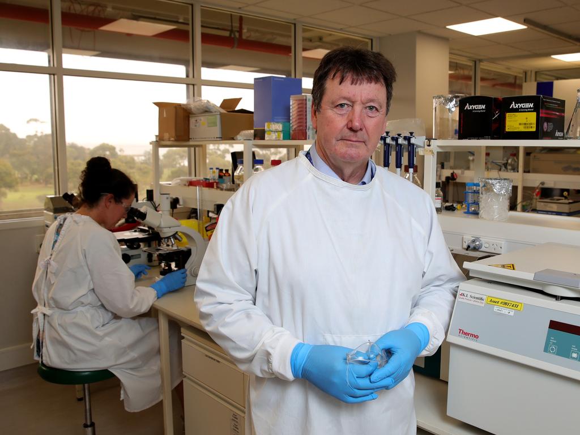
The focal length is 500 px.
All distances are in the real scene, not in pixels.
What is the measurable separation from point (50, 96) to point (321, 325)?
345 cm

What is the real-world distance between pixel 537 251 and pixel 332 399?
713 millimetres

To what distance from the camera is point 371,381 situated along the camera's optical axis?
1131 mm

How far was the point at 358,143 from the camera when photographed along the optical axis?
124cm

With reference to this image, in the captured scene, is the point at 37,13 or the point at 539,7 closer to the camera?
the point at 37,13

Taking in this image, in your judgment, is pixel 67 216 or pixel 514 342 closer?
pixel 514 342

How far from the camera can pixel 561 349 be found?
111 centimetres

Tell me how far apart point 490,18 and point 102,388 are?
4.89m

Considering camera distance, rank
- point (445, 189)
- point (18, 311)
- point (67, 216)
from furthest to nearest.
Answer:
point (445, 189), point (18, 311), point (67, 216)

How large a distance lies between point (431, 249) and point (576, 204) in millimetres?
3149

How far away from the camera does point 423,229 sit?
1369mm

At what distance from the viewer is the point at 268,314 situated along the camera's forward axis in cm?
127

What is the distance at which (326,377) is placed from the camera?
112 cm

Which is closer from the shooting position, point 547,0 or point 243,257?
point 243,257

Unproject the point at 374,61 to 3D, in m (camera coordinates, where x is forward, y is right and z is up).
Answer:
(1.26, 0.21, 0.39)

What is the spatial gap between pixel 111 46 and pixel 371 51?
138 inches

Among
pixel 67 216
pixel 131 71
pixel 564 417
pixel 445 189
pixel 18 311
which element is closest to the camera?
pixel 564 417

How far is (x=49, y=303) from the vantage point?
228 centimetres

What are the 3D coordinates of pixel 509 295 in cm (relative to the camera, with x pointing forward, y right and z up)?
(122, 53, -19)

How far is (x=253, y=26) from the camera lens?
5.16 meters

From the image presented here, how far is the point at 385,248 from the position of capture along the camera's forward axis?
1.29m

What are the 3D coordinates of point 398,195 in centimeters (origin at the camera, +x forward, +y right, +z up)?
(138, 30, 6)

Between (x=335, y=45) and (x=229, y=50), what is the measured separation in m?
1.46
